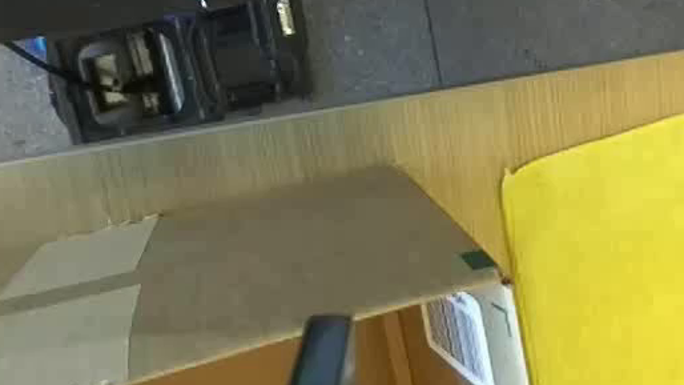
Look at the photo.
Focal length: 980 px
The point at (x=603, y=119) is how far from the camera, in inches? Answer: ~25.4in
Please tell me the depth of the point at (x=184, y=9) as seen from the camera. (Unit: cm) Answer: ~55.7cm
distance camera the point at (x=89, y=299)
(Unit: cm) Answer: ~47.1cm
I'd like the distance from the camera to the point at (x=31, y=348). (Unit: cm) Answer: ~42.3cm
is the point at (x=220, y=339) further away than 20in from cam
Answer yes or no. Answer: no
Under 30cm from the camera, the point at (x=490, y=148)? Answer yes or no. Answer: no
